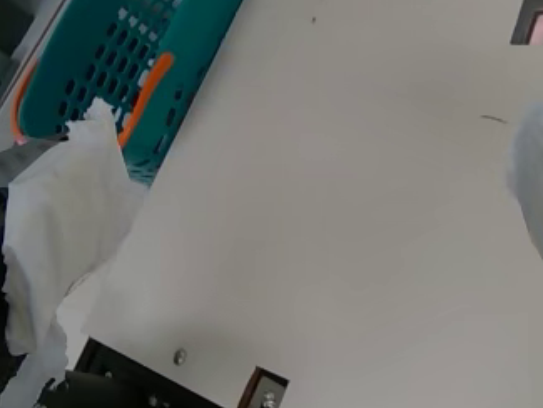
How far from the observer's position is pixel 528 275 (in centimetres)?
43.5

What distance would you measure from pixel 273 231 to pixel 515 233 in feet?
0.739

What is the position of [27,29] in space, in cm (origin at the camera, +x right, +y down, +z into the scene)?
(-45.9, -33.3, 128.7)

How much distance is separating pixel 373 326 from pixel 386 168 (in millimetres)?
133

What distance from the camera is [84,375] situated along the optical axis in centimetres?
60.5

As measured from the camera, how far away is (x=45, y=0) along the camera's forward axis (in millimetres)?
1288

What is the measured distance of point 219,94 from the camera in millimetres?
730

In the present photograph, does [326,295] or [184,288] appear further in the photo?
[184,288]

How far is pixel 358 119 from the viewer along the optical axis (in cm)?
58.7

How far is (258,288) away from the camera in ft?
1.922

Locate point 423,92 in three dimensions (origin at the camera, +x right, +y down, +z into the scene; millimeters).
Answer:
(131, -96, 552)

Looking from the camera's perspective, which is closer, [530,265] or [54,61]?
[530,265]

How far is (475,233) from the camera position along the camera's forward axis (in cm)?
47.1

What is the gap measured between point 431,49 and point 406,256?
0.632 feet

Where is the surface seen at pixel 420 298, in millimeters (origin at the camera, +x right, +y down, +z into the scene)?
(110, 69, 482)

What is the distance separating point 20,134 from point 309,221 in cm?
46.2

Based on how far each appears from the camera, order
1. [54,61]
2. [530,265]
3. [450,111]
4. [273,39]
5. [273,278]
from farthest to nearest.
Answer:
[54,61] → [273,39] → [273,278] → [450,111] → [530,265]

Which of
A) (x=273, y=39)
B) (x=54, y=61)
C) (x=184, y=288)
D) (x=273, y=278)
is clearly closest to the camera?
(x=273, y=278)

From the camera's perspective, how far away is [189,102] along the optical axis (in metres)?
0.757

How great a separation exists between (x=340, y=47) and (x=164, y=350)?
1.083 feet

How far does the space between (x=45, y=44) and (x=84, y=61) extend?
52mm

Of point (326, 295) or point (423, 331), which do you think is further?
point (326, 295)

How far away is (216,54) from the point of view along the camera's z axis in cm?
76.6
